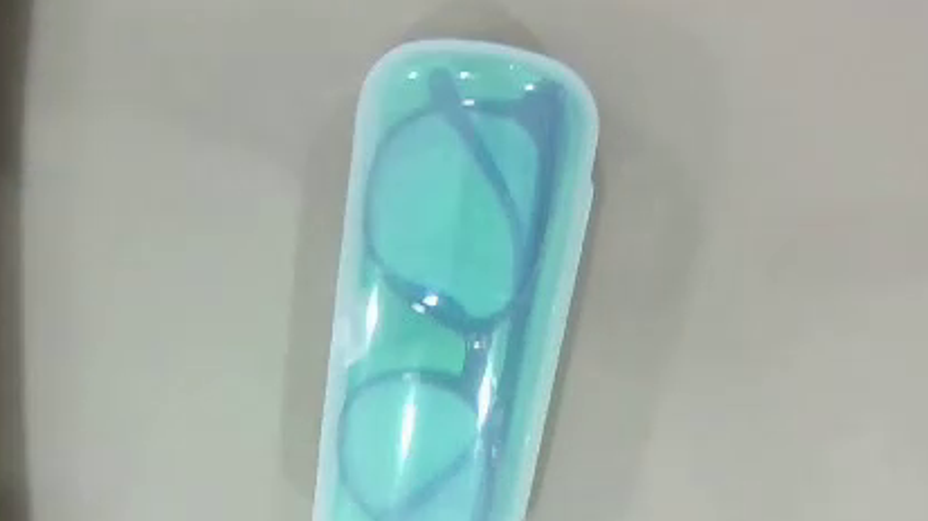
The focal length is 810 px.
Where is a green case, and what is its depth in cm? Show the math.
Position in the image: (457, 326)
Endpoints: (332, 316), (562, 342)
Size in pixels = √((562 - 332)² + (342 - 316)²) = 231 px
Real size ≈ 6.3 cm
Distance = focal length · real size / size in pixels = 810 · 6.3 / 231 = 22.1 cm
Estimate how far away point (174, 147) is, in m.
0.227
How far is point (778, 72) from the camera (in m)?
0.194
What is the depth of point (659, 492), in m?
0.241
